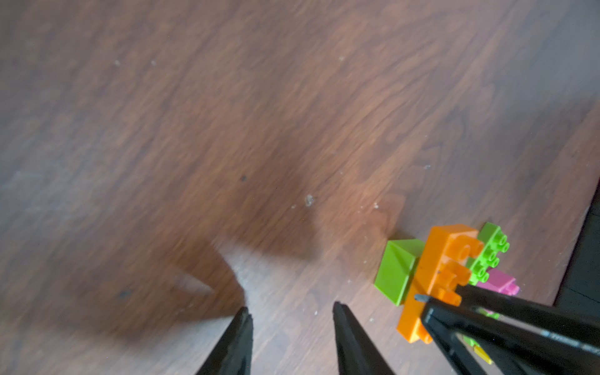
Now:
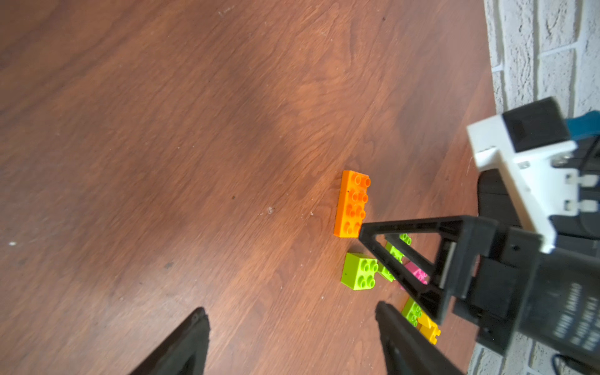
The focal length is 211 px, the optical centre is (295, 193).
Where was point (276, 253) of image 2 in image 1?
[313, 267]
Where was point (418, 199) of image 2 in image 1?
[528, 185]
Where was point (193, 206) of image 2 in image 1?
[163, 192]
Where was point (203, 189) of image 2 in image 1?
[183, 160]
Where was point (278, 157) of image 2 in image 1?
[332, 103]
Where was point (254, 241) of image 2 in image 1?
[279, 250]
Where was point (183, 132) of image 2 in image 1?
[124, 24]
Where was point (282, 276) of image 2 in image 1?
[319, 297]
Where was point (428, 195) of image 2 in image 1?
[541, 180]
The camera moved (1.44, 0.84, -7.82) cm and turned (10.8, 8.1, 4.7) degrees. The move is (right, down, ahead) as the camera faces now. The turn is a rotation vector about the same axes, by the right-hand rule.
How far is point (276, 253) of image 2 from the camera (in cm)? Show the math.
Match in image 1: (313, 267)
Lens distortion: small
Corrected for the turn = (313, 267) rotated by (-10.8, -8.1, -4.7) degrees = (292, 314)
Parallax in y = 314 − 253 = 61 px
Pixels from centre = 314 − 193 = 121 px
Depth = (focal length × move down − pixels from centre × move ahead) ÷ parallax = (211 × 0.84 − 121 × (-7.82)) ÷ 61 = (177.24 − (-946.22)) ÷ 61 = 1123.46 ÷ 61 = 18.4 cm
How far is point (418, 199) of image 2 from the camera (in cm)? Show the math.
Match in image 1: (528, 185)
Lens distortion: small
Corrected for the turn = (528, 185) rotated by (-10.8, -8.1, -4.7) degrees = (471, 208)
Parallax in x = 471 − 418 = 53 px
Pixels from centre = 471 − 295 = 176 px
Depth = (focal length × move right − pixels from centre × move ahead) ÷ parallax = (211 × 1.44 − 176 × (-7.82)) ÷ 53 = (303.84 − (-1376.32)) ÷ 53 = 1680.16 ÷ 53 = 31.7 cm
